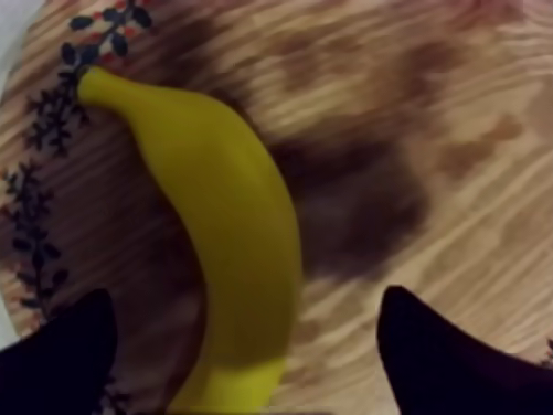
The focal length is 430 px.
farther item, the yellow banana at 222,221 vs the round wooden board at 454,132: round wooden board
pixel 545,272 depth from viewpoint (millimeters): 180
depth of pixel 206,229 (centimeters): 11.9
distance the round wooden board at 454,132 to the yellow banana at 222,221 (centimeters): 9.4
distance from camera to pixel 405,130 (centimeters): 14.8
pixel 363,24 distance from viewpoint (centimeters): 13.2
